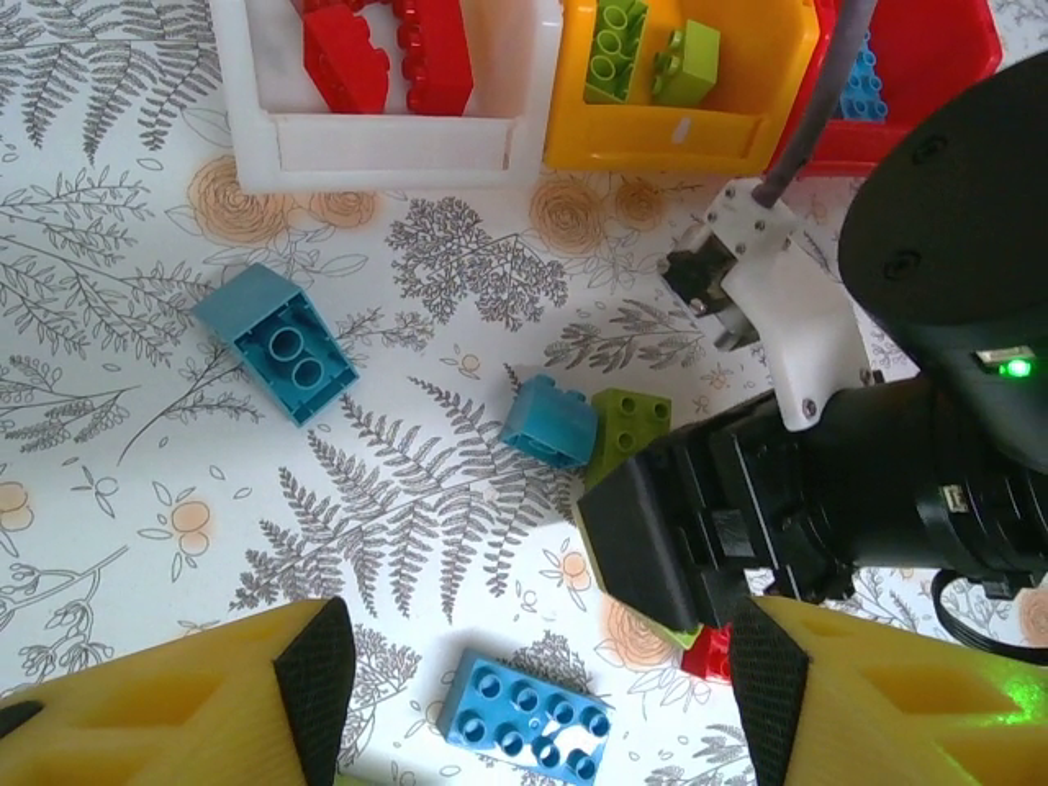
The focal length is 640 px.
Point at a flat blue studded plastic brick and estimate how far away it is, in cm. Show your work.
Pixel: (528, 716)
Edge pixels: (447, 691), (605, 744)
Span in pixels = sqrt((605 - 447)^2 + (744 - 691)^2) = 167 px
True span ≈ 6.6 cm
Depth = focal length * true span / span in pixels = 640 * 6.6 / 167 = 25.3 cm
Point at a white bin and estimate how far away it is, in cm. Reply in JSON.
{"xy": [379, 144], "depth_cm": 24.6}
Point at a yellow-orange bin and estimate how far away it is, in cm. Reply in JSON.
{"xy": [655, 138], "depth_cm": 29.3}
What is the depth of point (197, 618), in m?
0.231
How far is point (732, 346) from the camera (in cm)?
21.7
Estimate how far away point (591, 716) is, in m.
0.250
